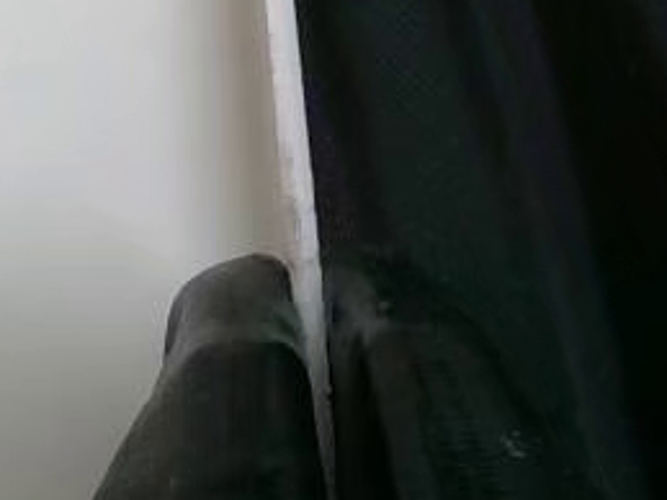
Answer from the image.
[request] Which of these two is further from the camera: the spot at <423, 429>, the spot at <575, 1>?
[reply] spot at <575, 1>
